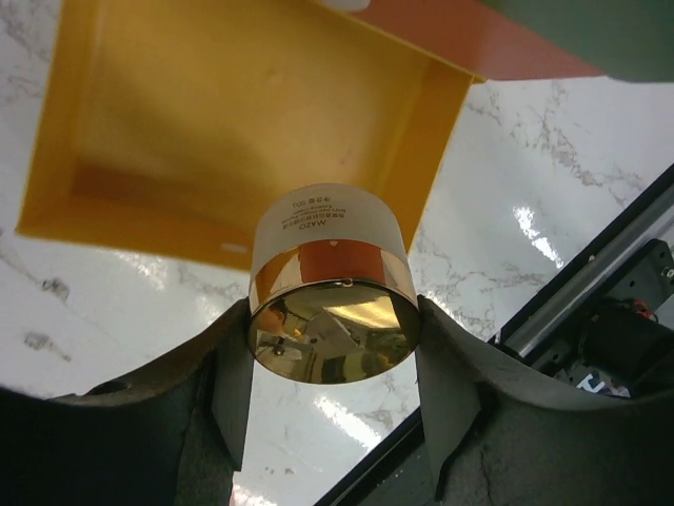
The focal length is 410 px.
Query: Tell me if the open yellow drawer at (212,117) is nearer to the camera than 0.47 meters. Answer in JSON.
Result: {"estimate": true}
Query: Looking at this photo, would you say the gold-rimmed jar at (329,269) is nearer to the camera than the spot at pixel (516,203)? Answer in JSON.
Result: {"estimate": true}
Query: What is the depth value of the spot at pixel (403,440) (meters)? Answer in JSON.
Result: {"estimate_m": 0.372}
